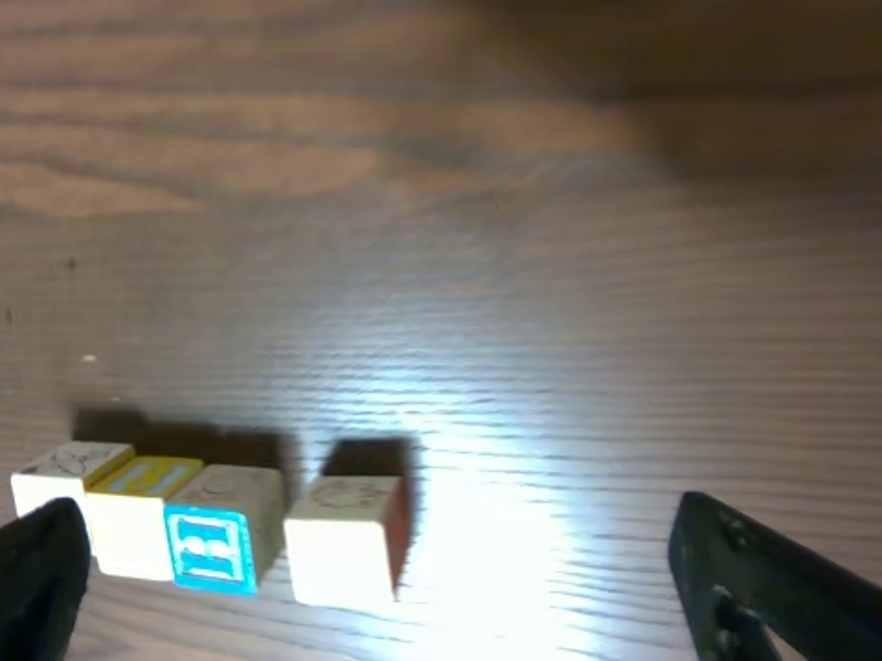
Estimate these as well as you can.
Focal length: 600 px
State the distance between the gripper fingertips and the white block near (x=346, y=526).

approx 86 millimetres

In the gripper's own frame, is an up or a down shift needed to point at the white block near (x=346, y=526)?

For pointing at the white block near (x=346, y=526), the required vertical shift in the gripper's own frame is down.

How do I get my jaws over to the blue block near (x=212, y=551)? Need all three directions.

Go 50 millimetres to the left, 73 millimetres down and 72 millimetres forward.

